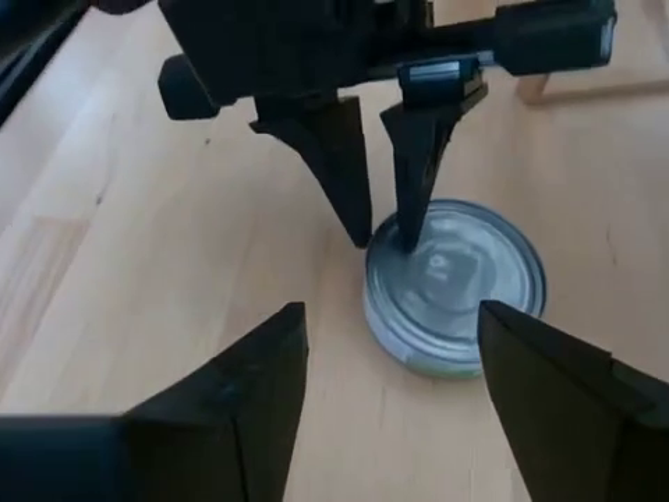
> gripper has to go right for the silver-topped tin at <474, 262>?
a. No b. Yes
b. Yes
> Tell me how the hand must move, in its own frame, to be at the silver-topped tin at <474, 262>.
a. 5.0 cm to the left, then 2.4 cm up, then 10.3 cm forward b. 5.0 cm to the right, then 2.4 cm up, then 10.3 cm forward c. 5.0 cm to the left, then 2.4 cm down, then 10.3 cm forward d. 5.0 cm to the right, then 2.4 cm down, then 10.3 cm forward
d. 5.0 cm to the right, then 2.4 cm down, then 10.3 cm forward
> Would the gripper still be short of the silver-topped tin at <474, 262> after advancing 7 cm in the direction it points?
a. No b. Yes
b. Yes
